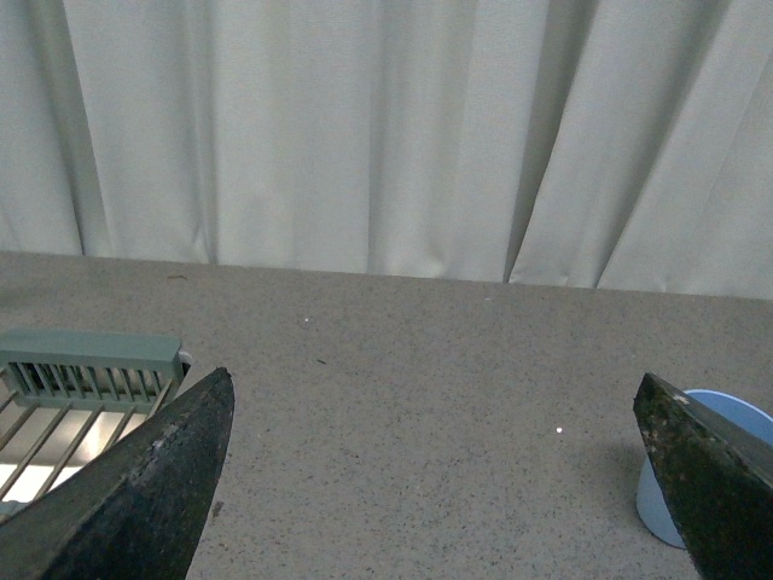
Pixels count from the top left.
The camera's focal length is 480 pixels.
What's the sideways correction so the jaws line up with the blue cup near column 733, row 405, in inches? Roughly 9.6 in to the right.
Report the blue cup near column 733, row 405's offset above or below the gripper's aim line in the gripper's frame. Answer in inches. Move 6.9 in down.
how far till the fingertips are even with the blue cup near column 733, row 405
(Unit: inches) Roughly 7.2 in ahead of the tips.
